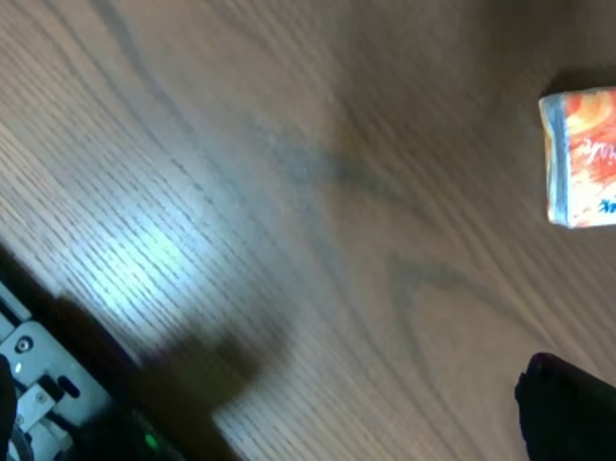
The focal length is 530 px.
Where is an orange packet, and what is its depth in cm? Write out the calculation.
Pixel: (600, 121)
Edges: (597, 91), (608, 223)
Span in pixels = √((608 − 597)² + (223 − 91)²) = 132 px
Actual span ≈ 7.0 cm
Depth = focal length × actual span ÷ span in pixels = 530 × 7.0 ÷ 132 = 28.1 cm
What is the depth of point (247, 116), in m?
0.31
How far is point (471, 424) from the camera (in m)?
0.32
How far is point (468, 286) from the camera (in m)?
0.31
